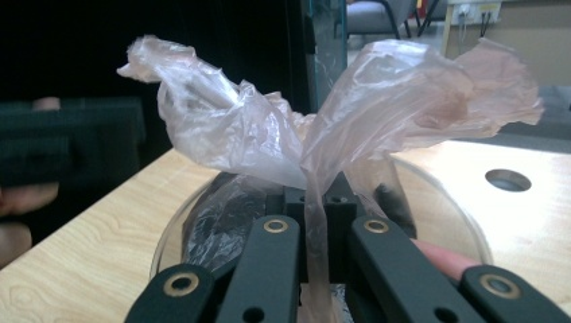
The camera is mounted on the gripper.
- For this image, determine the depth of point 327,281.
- 8.1 cm
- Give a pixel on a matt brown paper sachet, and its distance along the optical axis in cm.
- not in this picture
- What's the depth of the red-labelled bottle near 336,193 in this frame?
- not found
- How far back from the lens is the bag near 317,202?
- 8.1 cm
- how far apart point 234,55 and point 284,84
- 29.8 cm
